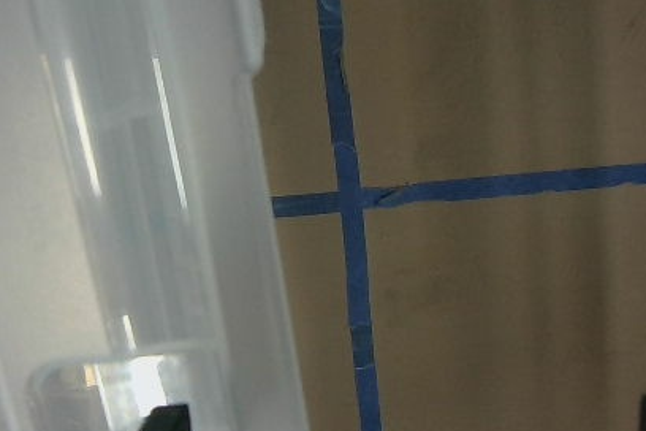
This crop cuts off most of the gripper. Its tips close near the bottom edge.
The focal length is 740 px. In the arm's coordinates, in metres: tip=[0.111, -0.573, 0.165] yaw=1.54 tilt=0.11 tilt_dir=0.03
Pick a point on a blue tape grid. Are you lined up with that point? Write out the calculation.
Blue tape grid: at (347, 202)
Where the gripper would land: (381, 199)
Offset right in the picture ~ -0.014 m
Offset up in the picture ~ 0.000 m
Picture right, in the arm's axes = (cos(yaw), sin(yaw)) = (cos(1.54), sin(1.54)) = (0.031, 1.000)
Picture up, in the arm's axes = (-sin(yaw), cos(yaw)) = (-1.000, 0.031)
Move = offset right * picture right + offset up * picture up = -0.014 * (0.031, 1.000) + 0.000 * (-1.000, 0.031) = (0.000, -0.014) m
Target = tip + move = (0.111, -0.573) + (0.000, -0.014) = (0.111, -0.587) m
Length of the move = sqrt(0.000**2 + (-0.014)**2) = 0.014 m
Lined up (within 0.02 m)? 0.014 < 0.02, so yes
